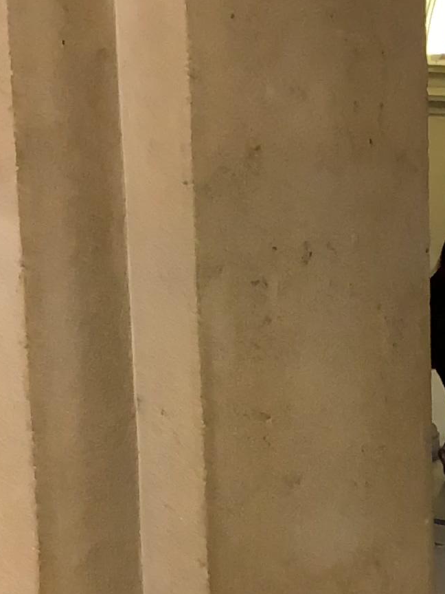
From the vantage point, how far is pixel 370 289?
1.85 metres

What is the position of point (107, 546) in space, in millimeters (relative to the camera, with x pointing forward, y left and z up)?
(1797, 189, -412)

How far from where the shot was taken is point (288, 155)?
1.76m

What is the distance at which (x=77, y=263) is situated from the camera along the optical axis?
1.71 metres

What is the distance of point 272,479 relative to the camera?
5.74 ft

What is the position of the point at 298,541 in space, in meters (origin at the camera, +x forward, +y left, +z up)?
(1.79, -0.13, -0.40)

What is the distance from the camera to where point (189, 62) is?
64.4 inches

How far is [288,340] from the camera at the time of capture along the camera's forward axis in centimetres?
177

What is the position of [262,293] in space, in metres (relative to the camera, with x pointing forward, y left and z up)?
(1.73, -0.06, 0.00)

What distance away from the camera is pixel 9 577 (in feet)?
5.79

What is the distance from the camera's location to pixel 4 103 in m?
1.69

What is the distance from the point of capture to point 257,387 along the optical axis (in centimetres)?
173
